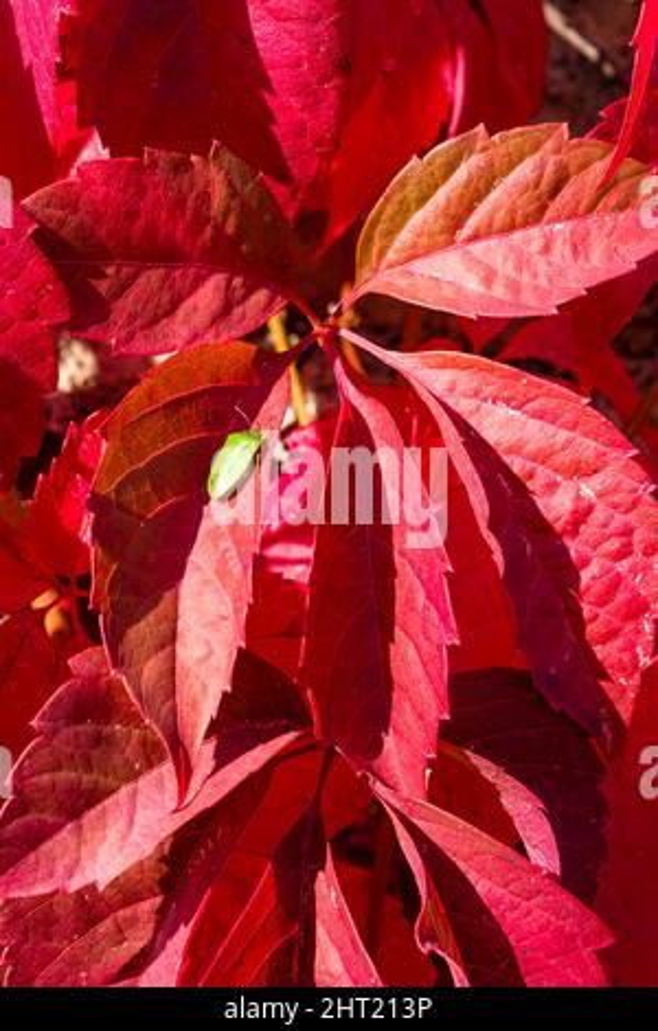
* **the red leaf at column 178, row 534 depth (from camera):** 34.8 centimeters
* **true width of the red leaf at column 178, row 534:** 2.7 centimeters
